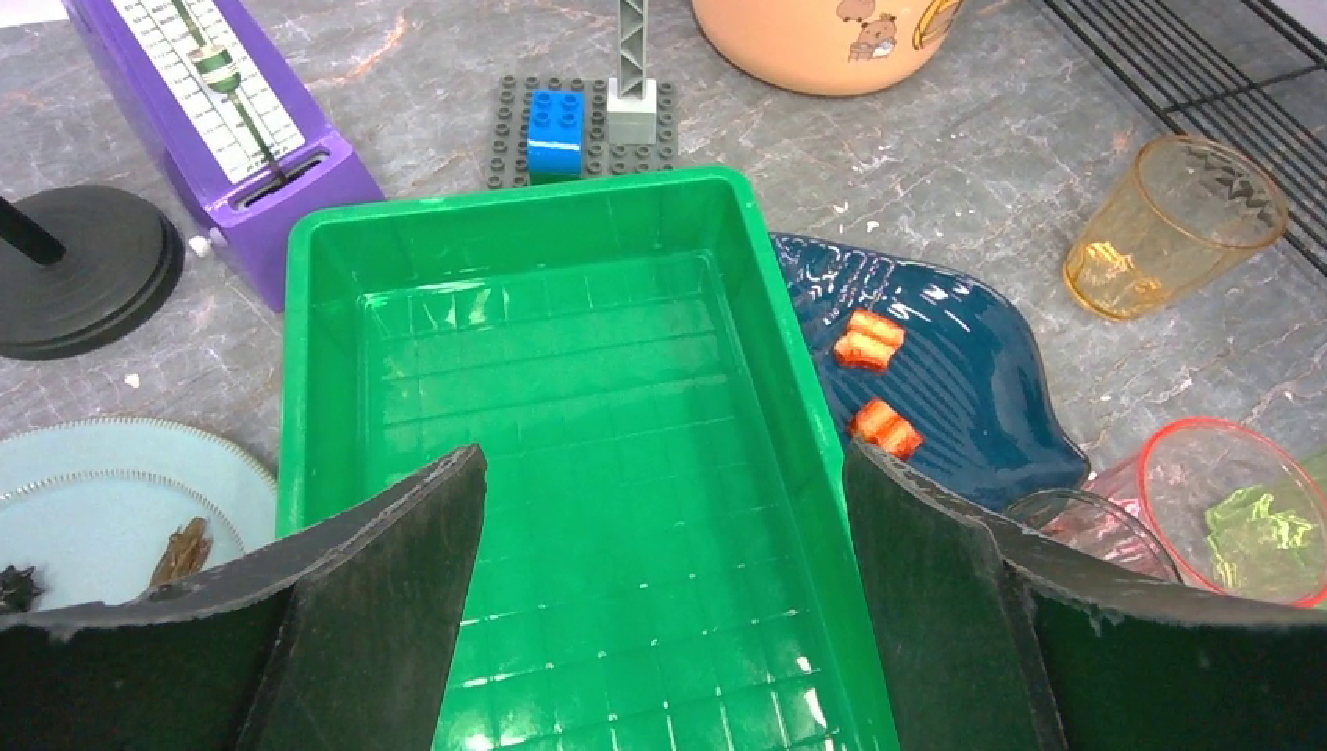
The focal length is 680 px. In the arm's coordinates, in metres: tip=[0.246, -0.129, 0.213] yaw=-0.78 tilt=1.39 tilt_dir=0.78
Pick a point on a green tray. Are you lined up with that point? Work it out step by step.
Green tray: pixel (554, 324)
Spot straight below the gripper: (642, 621)
Gap right in the image ≈ -0.056 m
Gap up in the image ≈ 0.166 m
Image right, in the arm's axes = (cos(yaw), sin(yaw)) = (cos(-0.78), sin(-0.78)) = (0.711, -0.703)
Image up, in the arm's axes = (-sin(yaw), cos(yaw)) = (0.703, 0.711)
Move = gap right * image right + gap up * image up = -0.056 * (0.711, -0.703) + 0.166 * (0.703, 0.711) = (0.077, 0.157) m
Goal = tip + move = (0.246, -0.129) + (0.077, 0.157) = (0.323, 0.028) m
Length of the move = sqrt(0.077^2 + 0.157^2) = 0.175 m
Lined up (within 0.02 m)? 0.175 >= 0.02, so no
